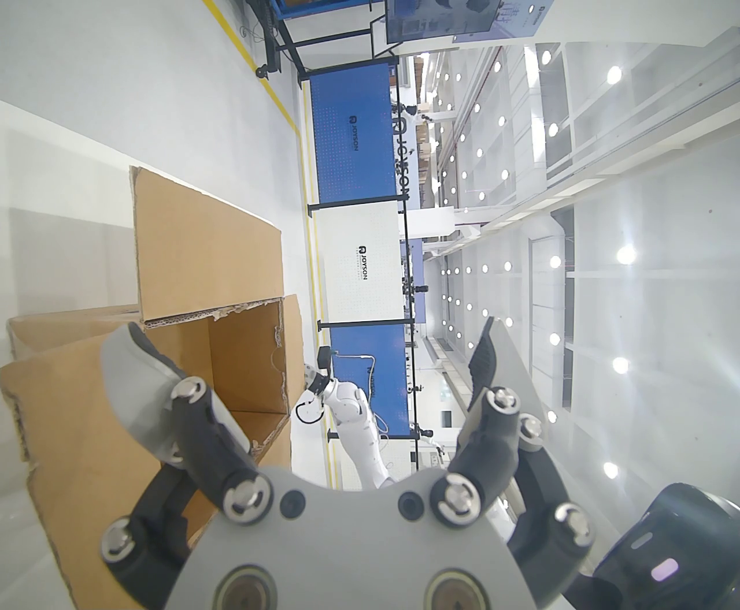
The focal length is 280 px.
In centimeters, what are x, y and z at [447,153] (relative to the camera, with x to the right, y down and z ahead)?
(227.4, -379.6, 661.7)

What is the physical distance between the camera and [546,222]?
4.660m

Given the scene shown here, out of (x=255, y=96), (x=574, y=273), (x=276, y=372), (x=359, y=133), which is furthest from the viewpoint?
(x=574, y=273)

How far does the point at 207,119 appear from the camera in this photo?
1484mm

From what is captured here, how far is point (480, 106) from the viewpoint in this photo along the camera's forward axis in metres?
5.781

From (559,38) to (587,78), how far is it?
5.988ft

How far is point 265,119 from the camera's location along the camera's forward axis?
2.192m

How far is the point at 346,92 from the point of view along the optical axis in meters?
2.956

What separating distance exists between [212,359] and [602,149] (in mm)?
5093

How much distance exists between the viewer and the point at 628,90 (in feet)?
9.656

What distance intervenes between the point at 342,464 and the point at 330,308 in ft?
6.813

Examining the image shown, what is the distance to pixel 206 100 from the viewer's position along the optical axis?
147.3 centimetres

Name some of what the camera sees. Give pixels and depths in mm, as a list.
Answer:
- box (220, 271): 292 mm

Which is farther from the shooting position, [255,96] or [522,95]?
[522,95]

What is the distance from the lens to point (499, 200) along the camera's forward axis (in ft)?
18.018

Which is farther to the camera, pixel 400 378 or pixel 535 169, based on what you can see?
pixel 535 169

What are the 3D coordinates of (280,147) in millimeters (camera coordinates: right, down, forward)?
(-666, -1475, 2464)

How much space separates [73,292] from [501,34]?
3.558 meters
